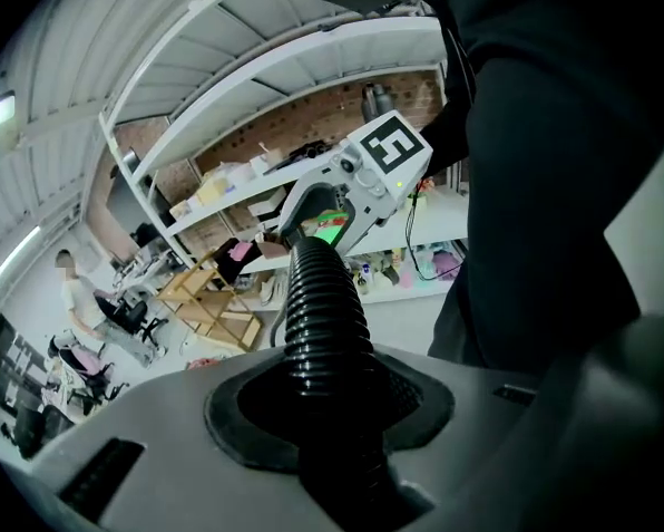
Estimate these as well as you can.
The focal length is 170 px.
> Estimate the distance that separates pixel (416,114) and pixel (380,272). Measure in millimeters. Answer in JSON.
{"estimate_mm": 1135}
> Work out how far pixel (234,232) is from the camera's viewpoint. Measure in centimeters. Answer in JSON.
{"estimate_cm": 156.6}
